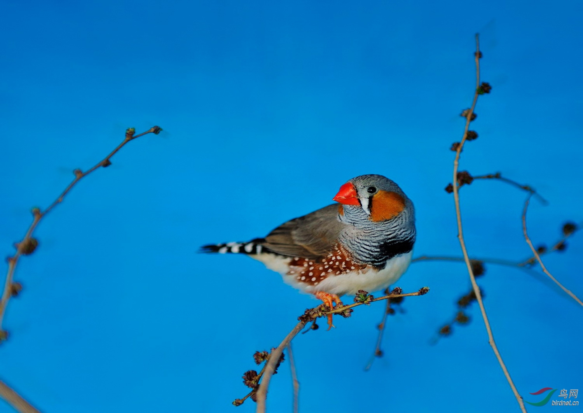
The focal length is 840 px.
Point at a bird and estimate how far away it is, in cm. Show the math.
Position in the image: (341, 243)
Edges: (205, 252), (414, 220)
Size in pixels = √((414 − 205)² + (252 − 220)²) = 211 px
Actual size ≈ 8.7 cm
Depth = focal length × actual size ÷ size in pixels = 840 × 8.7 ÷ 211 = 34.6 cm
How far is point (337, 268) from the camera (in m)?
0.342
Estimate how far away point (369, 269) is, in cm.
33.8
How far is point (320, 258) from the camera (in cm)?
34.7
